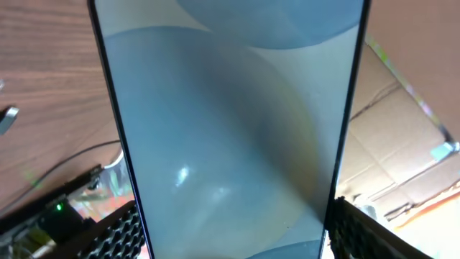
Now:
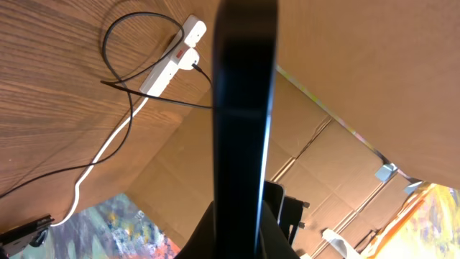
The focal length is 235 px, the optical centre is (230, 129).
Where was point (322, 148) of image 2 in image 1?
[377, 116]
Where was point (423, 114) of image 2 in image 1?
out of view
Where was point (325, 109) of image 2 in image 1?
[393, 72]
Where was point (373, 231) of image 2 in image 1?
[409, 204]
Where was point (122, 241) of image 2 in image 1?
hidden
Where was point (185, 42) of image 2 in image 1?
out of view
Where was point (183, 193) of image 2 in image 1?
hidden
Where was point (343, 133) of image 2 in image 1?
[408, 102]
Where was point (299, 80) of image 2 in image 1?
[373, 35]
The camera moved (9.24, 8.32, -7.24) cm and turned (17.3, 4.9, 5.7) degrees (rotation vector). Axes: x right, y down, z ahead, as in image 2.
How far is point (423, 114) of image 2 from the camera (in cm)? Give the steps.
Same point in image 1: out of view, so can't triangulate
Estimated depth ≈ 45.4 cm
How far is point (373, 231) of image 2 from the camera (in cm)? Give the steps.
Same point in image 1: (409, 204)
Lens distortion: small
Corrected for the turn = (409, 204) rotated by (-17.3, -4.9, -5.7) degrees = (412, 265)
Shift in x = 412 − 373 = 39 px
Pixels from centre = 412 − 230 = 182 px
Depth = (focal length × move right − pixels from centre × move ahead) / shift = (235 × 9.24 − 182 × (-7.24)) / 39 = (2171.4 − (-1317.68)) / 39 = 3489.08 / 39 = 89.5 cm
